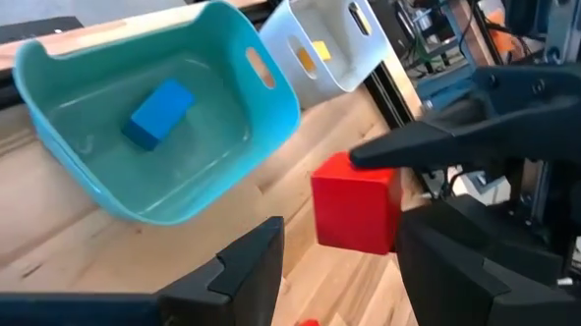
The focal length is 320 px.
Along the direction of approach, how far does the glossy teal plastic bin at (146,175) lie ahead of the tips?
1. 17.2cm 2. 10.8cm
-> 1.
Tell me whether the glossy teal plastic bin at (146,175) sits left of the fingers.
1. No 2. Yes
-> 2.
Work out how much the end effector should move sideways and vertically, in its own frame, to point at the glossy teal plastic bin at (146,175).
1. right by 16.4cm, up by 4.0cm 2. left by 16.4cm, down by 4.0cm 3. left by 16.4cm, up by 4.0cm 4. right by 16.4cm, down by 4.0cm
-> 2.
